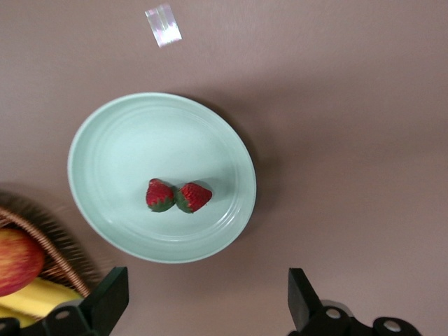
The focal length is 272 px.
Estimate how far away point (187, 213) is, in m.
0.292
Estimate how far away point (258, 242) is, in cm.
33.8
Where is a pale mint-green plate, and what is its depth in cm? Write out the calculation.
Pixel: (113, 141)
Opposite edges: (82, 125), (241, 230)
Apparent span = sqrt((241 - 82)**2 + (230 - 125)**2) = 191 px
Actual span ~ 19.5 cm
Depth = focal length * actual span / apparent span = 272 * 19.5 / 191 = 27.8 cm
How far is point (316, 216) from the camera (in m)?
0.320
